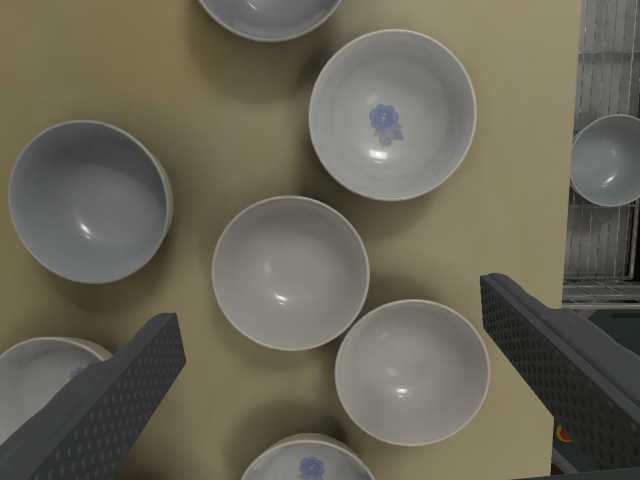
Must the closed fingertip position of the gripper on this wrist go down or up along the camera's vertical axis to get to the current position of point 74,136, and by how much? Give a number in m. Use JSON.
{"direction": "up", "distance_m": 0.108}

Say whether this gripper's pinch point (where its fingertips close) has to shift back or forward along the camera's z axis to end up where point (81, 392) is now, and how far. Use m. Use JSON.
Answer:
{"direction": "back", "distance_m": 0.065}

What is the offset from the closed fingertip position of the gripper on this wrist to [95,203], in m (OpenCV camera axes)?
(-0.180, -0.063, 0.171)

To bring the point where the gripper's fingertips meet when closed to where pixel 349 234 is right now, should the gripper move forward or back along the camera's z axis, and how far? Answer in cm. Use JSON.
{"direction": "forward", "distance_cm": 13.2}

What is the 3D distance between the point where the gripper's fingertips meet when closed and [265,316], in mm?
168

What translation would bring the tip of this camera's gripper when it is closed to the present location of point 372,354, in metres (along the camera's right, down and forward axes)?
(0.038, 0.058, 0.180)

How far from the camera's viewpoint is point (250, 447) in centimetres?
41.6

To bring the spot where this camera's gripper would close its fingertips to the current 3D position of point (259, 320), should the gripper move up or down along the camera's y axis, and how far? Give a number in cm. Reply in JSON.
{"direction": "down", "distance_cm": 2.6}

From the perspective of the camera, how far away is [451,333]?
36.8 centimetres

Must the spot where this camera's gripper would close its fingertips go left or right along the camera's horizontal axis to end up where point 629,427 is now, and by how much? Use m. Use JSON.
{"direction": "right", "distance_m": 0.059}

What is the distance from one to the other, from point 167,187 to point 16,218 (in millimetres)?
109

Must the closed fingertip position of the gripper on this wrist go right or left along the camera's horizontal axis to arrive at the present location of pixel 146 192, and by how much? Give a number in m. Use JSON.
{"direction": "left", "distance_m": 0.139}

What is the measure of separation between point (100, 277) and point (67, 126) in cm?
10.5

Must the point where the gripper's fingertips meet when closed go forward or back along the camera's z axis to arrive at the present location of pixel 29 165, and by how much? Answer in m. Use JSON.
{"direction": "forward", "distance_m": 0.128}

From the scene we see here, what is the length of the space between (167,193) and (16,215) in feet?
0.357

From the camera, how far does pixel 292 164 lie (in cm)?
37.9

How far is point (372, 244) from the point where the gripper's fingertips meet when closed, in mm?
187

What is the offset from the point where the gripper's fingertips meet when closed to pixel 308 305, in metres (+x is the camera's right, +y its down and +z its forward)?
(-0.013, 0.017, 0.170)

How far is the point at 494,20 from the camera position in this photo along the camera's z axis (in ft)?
1.175

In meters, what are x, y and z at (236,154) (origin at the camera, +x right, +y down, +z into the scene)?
(-0.066, -0.068, 0.379)
